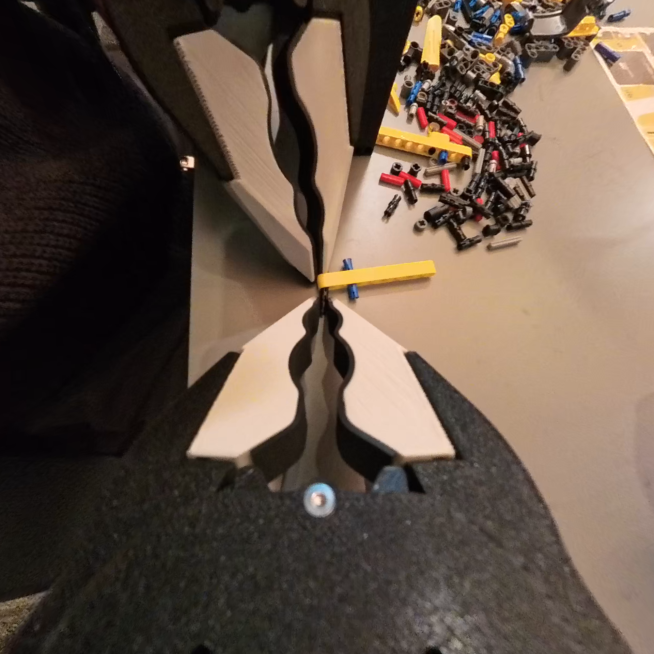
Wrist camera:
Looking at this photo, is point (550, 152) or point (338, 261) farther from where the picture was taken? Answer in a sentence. Point (550, 152) is more distant.
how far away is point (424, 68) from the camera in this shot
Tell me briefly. 210 millimeters from the camera.
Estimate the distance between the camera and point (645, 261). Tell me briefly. Maybe 191 millimeters.
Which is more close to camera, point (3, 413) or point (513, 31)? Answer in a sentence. It looks like point (3, 413) is nearer.
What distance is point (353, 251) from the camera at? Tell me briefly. Maybe 168 millimeters.
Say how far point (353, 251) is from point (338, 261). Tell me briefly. Just about 12 millimeters.
